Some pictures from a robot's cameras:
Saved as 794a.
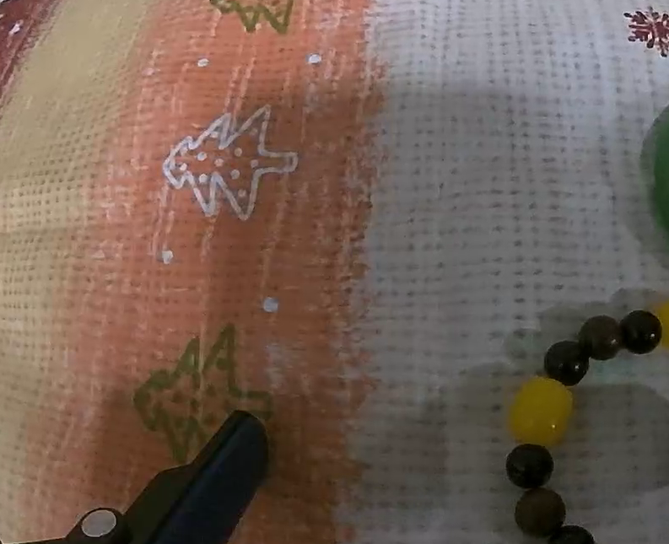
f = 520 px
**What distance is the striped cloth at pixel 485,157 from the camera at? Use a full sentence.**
The distance from the camera to the striped cloth at pixel 485,157 comes out to 13 centimetres.

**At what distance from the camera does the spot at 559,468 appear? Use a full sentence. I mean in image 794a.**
The spot at 559,468 has a depth from the camera of 10 centimetres.

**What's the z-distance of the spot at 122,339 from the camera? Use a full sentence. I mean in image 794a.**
The spot at 122,339 sits 14 centimetres from the camera.

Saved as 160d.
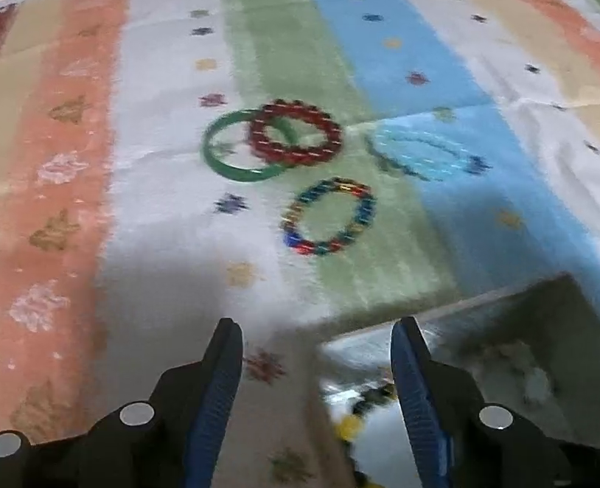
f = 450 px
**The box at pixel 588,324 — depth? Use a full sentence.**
The distance between the lens and the box at pixel 588,324 is 19 centimetres.

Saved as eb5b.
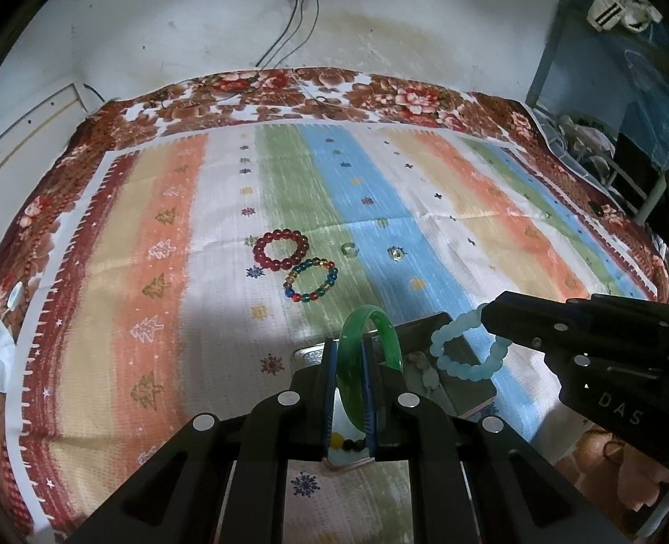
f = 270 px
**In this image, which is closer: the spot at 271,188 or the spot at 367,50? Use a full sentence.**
Between the spot at 271,188 and the spot at 367,50, the lens is nearest to the spot at 271,188.

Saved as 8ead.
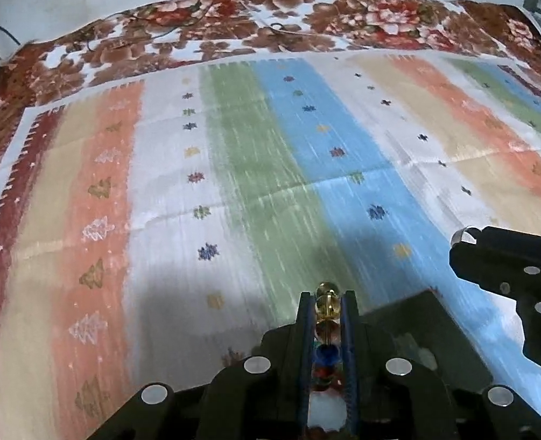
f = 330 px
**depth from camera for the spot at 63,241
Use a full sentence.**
The camera is separated from the spot at 63,241 by 35 centimetres.

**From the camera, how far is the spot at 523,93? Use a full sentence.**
Measured from the camera, the spot at 523,93 is 63 centimetres away.

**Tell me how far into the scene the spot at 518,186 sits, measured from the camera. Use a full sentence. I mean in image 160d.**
The distance between the lens and the spot at 518,186 is 33 centimetres.

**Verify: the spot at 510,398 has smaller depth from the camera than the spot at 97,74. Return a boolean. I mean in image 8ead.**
True

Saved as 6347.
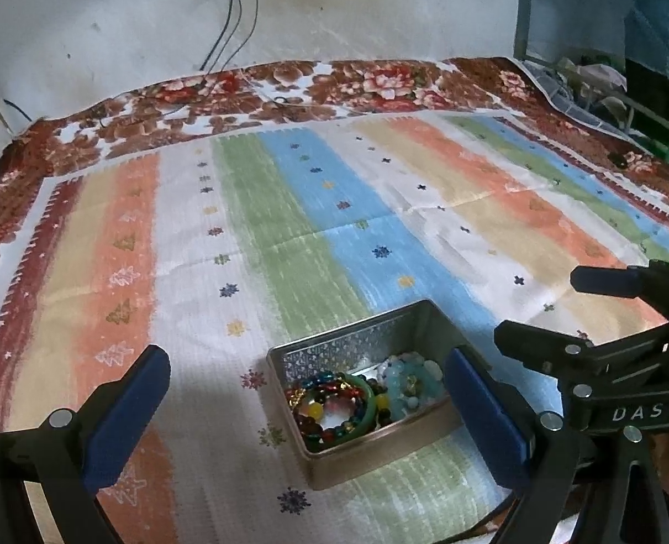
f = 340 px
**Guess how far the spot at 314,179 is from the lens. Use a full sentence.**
From the viewpoint of this photo, the spot at 314,179 is 56 centimetres away.

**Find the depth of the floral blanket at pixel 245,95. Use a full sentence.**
The floral blanket at pixel 245,95 appears at a camera distance of 89 centimetres.

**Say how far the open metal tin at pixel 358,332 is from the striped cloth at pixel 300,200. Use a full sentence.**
The distance from the open metal tin at pixel 358,332 to the striped cloth at pixel 300,200 is 30 centimetres.

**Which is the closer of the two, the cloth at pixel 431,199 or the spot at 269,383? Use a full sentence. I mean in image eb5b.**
In the comparison between the cloth at pixel 431,199 and the spot at 269,383, the closer to the camera is the spot at 269,383.

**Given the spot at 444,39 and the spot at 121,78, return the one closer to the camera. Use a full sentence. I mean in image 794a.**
Comparing how far the spot at 444,39 and the spot at 121,78 are from the camera, the nearer is the spot at 444,39.

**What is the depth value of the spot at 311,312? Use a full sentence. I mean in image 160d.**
From the lens, the spot at 311,312 is about 26 centimetres away.

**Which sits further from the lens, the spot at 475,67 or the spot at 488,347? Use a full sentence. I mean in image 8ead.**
Between the spot at 488,347 and the spot at 475,67, the greater distance from the camera belongs to the spot at 475,67.

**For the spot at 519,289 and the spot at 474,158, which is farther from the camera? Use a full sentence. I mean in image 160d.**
Looking at the spot at 519,289 and the spot at 474,158, the one further back is the spot at 474,158.

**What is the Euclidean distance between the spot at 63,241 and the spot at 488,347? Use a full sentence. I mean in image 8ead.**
The straight-line distance between the spot at 63,241 and the spot at 488,347 is 48 centimetres.

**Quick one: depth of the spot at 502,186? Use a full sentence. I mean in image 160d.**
Relative to the camera, the spot at 502,186 sits at a depth of 33 centimetres.

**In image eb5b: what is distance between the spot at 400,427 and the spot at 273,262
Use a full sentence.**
The Euclidean distance from the spot at 400,427 to the spot at 273,262 measures 29 centimetres.

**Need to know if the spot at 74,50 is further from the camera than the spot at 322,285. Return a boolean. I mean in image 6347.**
True

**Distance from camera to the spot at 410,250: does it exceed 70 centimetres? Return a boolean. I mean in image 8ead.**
False

